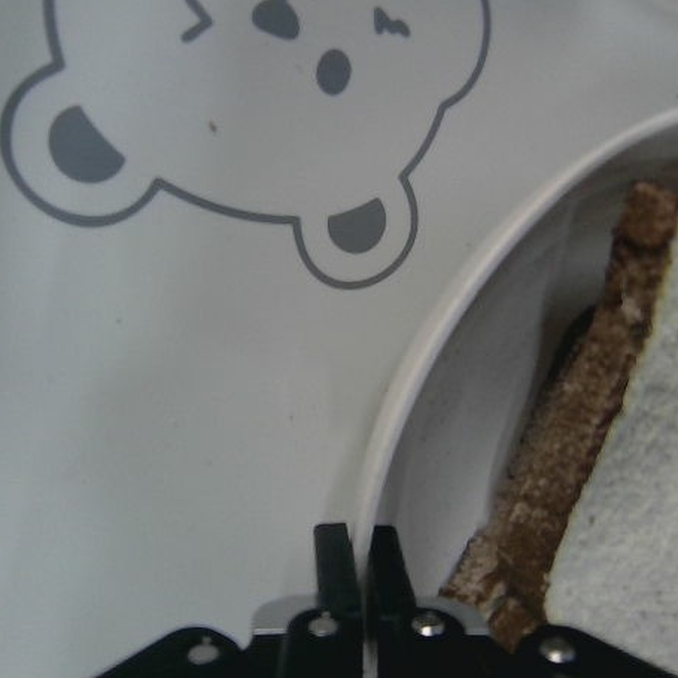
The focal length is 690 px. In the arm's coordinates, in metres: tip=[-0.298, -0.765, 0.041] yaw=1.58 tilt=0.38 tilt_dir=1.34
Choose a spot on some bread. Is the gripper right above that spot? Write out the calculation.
Bread: at (628, 535)
Where the gripper would land: (284, 489)
Error right in the image ~ 0.062 m
Error up in the image ~ 0.005 m (measured parallel to the ground, though from here the point appears below the landing spot)
Image right, in the arm's axes = (cos(yaw), sin(yaw)) = (cos(1.58), sin(1.58)) = (-0.009, 1.000)
Image up, in the arm's axes = (-sin(yaw), cos(yaw)) = (-1.000, -0.009)
Move = error right * image right + error up * image up = 0.062 * (-0.009, 1.000) + 0.005 * (-1.000, -0.009) = (-0.006, 0.062) m
Goal = tip + move = (-0.298, -0.765) + (-0.006, 0.062) = (-0.304, -0.703) m
Distance to move = sqrt((-0.006)**2 + 0.062**2) = 0.062 m
Lined up (within 0.02 m)? 0.062 >= 0.02, so no
